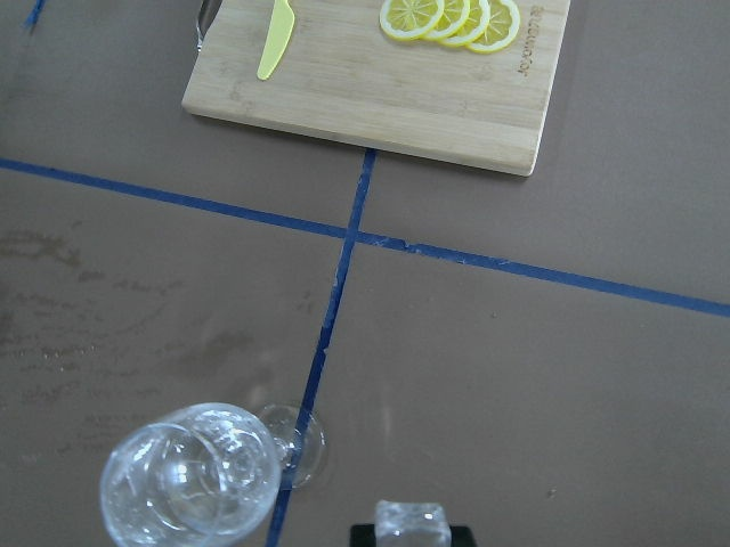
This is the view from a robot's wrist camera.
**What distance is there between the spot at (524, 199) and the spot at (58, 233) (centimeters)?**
43.5

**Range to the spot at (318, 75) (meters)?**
0.486

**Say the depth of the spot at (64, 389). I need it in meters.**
0.470

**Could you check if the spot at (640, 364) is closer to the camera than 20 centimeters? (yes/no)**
no

